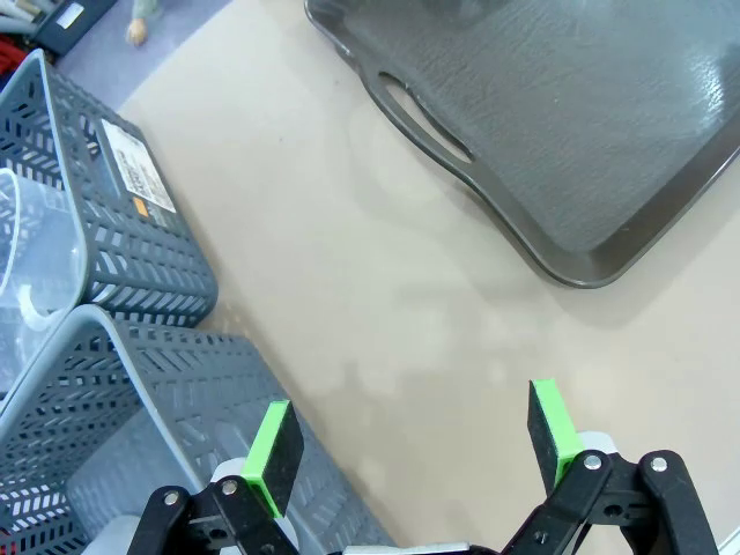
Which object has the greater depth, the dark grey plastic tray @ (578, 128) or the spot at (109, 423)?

the spot at (109, 423)

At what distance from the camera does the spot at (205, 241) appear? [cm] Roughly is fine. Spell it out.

twenty-nine centimetres

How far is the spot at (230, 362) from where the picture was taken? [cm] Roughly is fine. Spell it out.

twenty-three centimetres

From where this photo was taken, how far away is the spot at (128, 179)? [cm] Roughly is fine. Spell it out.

twenty-four centimetres

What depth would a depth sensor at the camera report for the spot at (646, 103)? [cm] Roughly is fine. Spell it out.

twenty-two centimetres

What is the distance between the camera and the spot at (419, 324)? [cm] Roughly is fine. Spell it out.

twenty-five centimetres

